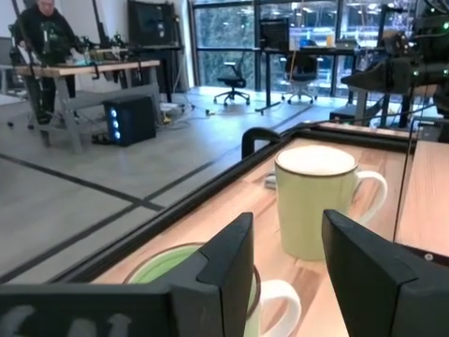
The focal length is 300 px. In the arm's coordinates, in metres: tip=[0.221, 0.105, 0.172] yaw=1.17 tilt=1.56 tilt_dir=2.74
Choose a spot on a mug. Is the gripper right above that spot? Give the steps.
Mug: pixel (268, 290)
Where the gripper would land: below the image
Error right in the image: about -0.002 m
Error up in the image: about 0.070 m
Image right, in the arm's axes = (cos(yaw), sin(yaw)) = (cos(1.17), sin(1.17)) = (0.390, 0.921)
Image up, in the arm's axes = (-sin(yaw), cos(yaw)) = (-0.921, 0.390)
Move = error right * image right + error up * image up = -0.002 * (0.390, 0.921) + 0.070 * (-0.921, 0.390) = (-0.065, 0.025) m
Target = tip + move = (0.221, 0.105) + (-0.065, 0.025) = (0.156, 0.130) m
Distance to move = sqrt((-0.065)^2 + 0.025^2) = 0.070 m
Lined up (within 0.02 m)? 0.070 >= 0.02, so no
